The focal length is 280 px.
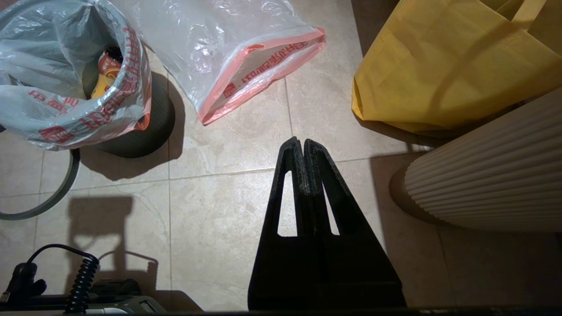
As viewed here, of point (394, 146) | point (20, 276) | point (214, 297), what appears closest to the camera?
point (20, 276)

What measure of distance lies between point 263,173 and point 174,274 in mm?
297

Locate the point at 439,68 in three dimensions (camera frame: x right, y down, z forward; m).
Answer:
(0.266, -0.149, 0.465)

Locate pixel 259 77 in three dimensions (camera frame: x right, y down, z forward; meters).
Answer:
(-0.051, -0.201, 0.708)

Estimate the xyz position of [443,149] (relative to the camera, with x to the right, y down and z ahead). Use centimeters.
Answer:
(27.7, -1.3, 47.4)

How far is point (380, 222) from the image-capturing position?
65.2cm

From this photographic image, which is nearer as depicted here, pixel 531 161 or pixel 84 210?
pixel 531 161

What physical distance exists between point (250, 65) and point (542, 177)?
0.557m

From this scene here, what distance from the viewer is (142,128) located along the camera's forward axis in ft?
1.655

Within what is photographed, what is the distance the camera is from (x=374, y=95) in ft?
2.002

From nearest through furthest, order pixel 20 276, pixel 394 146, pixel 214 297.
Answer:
pixel 20 276, pixel 214 297, pixel 394 146

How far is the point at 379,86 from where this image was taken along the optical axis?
0.587 meters

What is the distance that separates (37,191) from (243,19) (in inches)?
25.40

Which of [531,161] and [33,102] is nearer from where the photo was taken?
[531,161]

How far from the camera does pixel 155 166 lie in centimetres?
67.8

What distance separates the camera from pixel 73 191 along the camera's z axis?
2.177 feet

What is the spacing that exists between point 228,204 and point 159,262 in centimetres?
19.6

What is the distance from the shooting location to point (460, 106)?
49.2 cm

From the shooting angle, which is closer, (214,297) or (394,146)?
(214,297)

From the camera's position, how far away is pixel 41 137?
1.370 feet

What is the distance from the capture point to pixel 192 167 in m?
0.678

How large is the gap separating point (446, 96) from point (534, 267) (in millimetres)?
478

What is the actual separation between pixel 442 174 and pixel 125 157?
0.679 m
